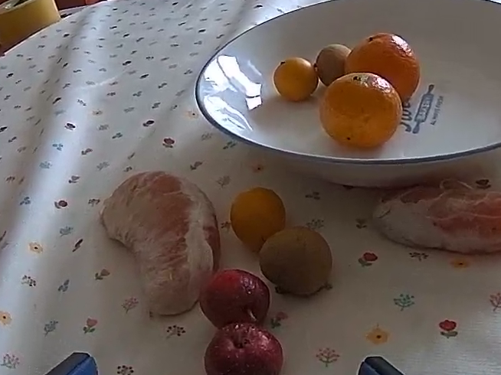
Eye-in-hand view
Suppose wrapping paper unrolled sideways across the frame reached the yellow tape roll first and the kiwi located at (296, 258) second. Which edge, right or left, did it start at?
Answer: left
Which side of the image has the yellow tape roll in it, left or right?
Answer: left
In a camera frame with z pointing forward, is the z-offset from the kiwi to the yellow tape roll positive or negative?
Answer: positive
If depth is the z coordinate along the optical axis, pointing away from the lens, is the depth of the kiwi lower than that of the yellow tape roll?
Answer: yes
